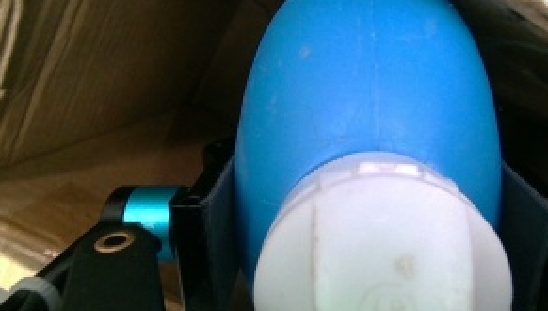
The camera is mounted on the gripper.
Q: If I drew a straight line from pixel [274, 289] to pixel [326, 293], how long would it be? In m, please.
A: 0.009 m
Q: If I drew a straight line from pixel [42, 51] to pixel [134, 98], how long would it be?
a) 0.047 m
b) 0.068 m
A: b) 0.068 m
Q: If I drew a straight line from pixel [29, 98] to pixel [255, 46], how long would it be?
a) 0.149 m
b) 0.097 m
c) 0.230 m
A: a) 0.149 m
Q: Depth reading at pixel [326, 293]?
a) 0.084 m
b) 0.036 m
c) 0.055 m
A: c) 0.055 m
Q: What's the distance to pixel [42, 51] from the camera position?
a) 0.043 m
b) 0.094 m
A: b) 0.094 m
Q: depth from camera for pixel [255, 46]
a) 0.099 m
b) 0.358 m
c) 0.233 m
d) 0.152 m
A: c) 0.233 m
Q: Work out how far pixel [537, 287] is from the camera's viewpoint.
a) 0.130 m
b) 0.022 m
c) 0.073 m
d) 0.040 m
A: c) 0.073 m
Q: Tell me how far into the scene pixel [29, 98] sits, measured from the camera.
a) 0.100 m
b) 0.207 m
A: a) 0.100 m
